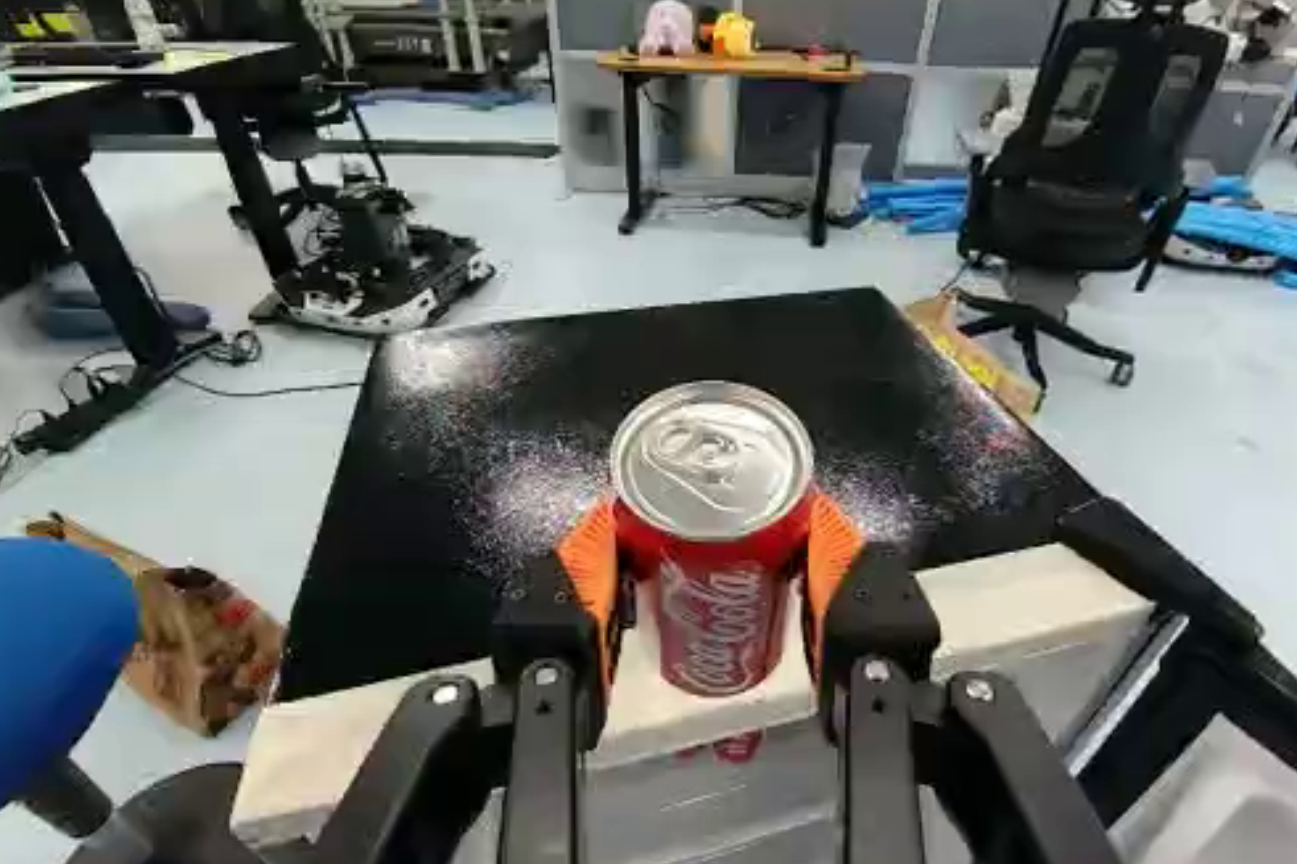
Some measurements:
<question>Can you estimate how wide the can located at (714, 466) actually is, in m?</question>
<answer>About 0.048 meters, judging by the image.</answer>
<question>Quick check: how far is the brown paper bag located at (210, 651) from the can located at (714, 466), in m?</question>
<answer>I'd say 1.162 meters.</answer>
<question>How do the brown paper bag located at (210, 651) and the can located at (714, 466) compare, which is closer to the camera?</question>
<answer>Pretty sure it's the can.</answer>
